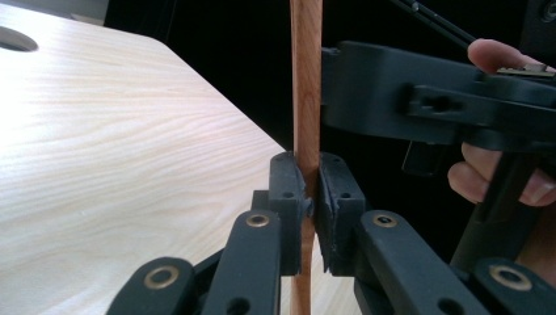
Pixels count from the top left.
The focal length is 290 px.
Depth-wise, the spot at (97, 66) or the spot at (378, 298): which comes first? The spot at (378, 298)
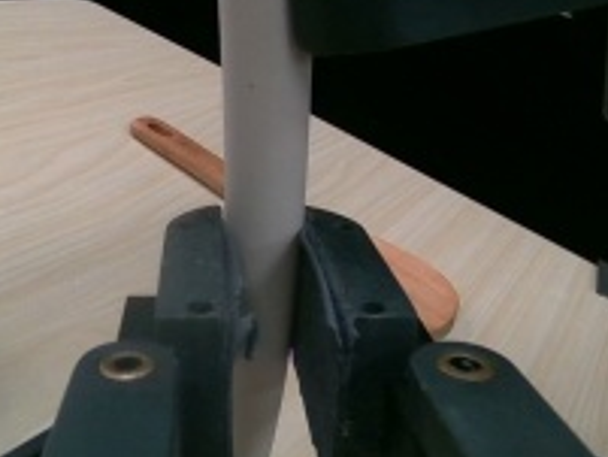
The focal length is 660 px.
Depth-wise, the spot at (92, 43) or the spot at (542, 286): which comes first? The spot at (542, 286)
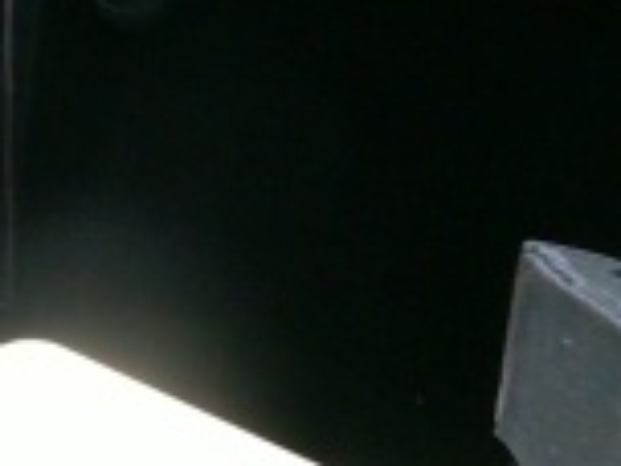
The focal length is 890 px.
Depth-wise, the spot at (390, 251) or the spot at (79, 190): which comes first? The spot at (390, 251)
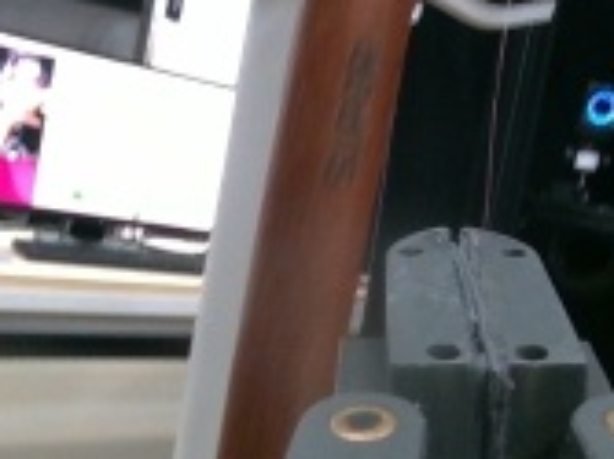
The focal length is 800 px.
Depth-wise, the spot at (181, 163) or the spot at (20, 284): which comes first? The spot at (20, 284)
